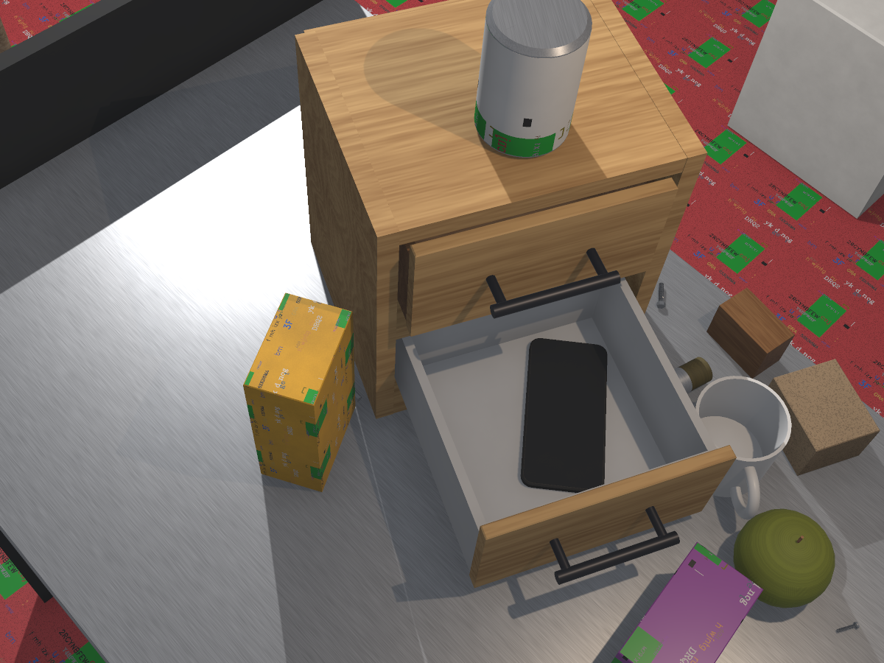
How much larger is the depth of the bolt seen at column 661, row 296 than that of the box seen at column 302, row 391?
=> Around 0.260 metres.
I'm trying to tell which is farther from the camera, the surface at column 648, row 208 or the mug seen at column 748, row 432.
=> The mug seen at column 748, row 432.
Next, the distance between the bolt seen at column 661, row 296 and the box seen at column 302, row 391.
=> Around 0.427 metres.
If I drew a straight line from the mug seen at column 748, row 432 to the surface at column 378, row 563, how long would it be?
=> Around 0.369 metres.
From the camera's point of view, which is nearer: the surface at column 603, row 249 or the surface at column 214, row 178?
=> The surface at column 603, row 249.
what depth is the surface at column 334, row 210 at
=> Around 0.930 metres.
So how far away from us is the surface at column 865, row 396 in this picture?
=> Around 2.121 metres.
